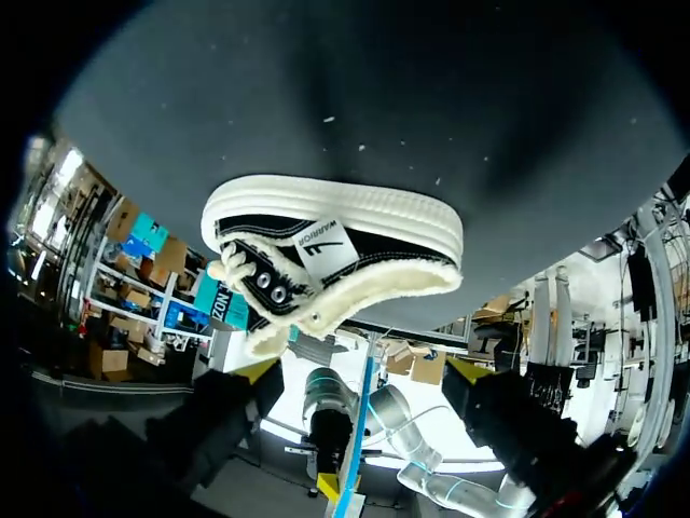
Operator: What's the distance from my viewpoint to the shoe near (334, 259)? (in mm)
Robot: About 142 millimetres
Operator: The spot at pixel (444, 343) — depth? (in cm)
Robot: About 133.2 centimetres
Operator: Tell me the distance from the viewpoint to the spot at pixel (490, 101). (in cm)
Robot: About 6.5 centimetres
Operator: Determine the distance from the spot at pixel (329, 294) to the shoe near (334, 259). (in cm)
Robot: About 2.2 centimetres
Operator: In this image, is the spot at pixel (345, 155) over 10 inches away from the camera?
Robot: No
